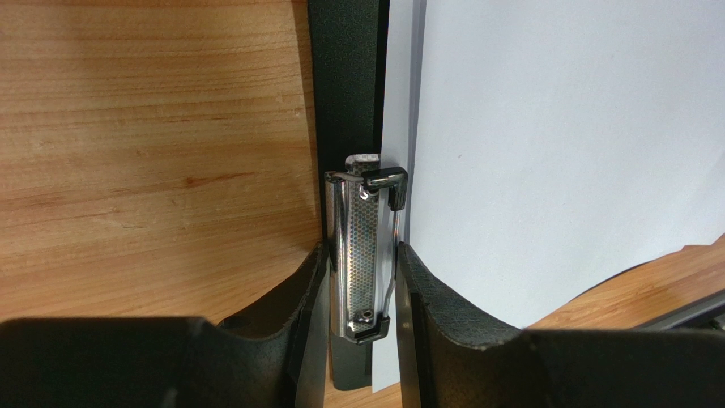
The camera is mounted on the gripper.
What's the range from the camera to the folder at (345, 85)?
about 11.4cm

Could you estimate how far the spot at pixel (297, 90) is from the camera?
about 11.3cm

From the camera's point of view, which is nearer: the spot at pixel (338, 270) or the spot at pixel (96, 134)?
the spot at pixel (96, 134)

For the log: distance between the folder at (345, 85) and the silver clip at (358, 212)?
about 4.6cm

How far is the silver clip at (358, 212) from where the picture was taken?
about 13.7cm

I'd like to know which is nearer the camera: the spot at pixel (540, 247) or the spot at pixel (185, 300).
the spot at pixel (185, 300)

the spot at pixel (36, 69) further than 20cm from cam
no

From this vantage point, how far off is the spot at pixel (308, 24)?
about 10.2cm

